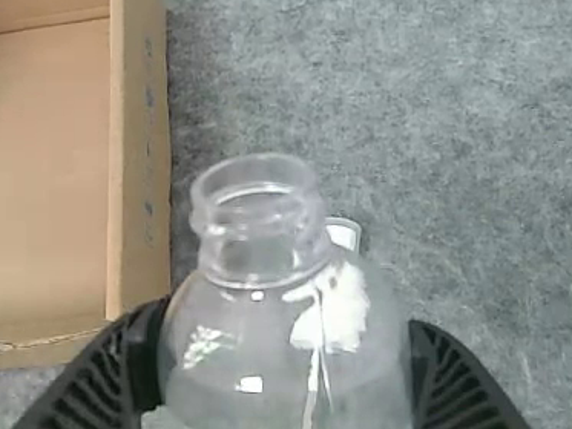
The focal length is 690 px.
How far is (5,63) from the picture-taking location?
1.087 feet

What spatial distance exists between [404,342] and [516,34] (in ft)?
0.713

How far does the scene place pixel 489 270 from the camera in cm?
26.0

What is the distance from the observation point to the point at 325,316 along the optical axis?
118mm

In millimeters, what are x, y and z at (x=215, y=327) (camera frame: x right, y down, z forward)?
(-12, 20, 120)

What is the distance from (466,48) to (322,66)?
0.063 meters

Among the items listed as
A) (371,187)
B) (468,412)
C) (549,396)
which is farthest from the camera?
(371,187)

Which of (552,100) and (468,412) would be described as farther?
(552,100)

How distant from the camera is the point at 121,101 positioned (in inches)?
9.67

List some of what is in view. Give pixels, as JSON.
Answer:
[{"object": "uncapped clear bottle", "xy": [264, 296]}]

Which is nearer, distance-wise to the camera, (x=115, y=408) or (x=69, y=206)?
(x=115, y=408)

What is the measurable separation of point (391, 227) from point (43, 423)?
193 millimetres

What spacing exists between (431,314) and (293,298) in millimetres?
151

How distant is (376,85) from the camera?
0.299 metres

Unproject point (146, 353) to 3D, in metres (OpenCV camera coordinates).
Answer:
(-0.024, 0.024, 0.121)

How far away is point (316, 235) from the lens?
0.120 meters

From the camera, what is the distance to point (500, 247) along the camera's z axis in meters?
0.263

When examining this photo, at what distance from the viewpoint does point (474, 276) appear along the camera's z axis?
261mm
